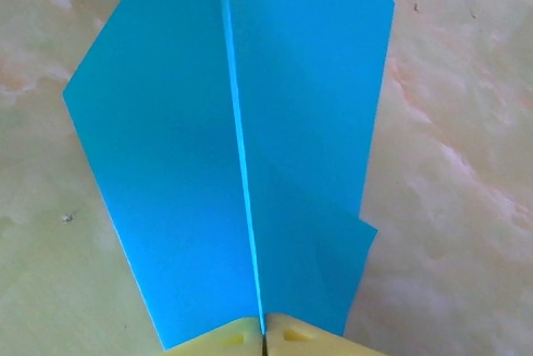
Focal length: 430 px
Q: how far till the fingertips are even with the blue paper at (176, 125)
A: Approx. 2.2in.
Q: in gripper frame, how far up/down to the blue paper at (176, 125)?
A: 1.2in up.
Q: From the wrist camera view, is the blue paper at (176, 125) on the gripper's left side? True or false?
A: True.
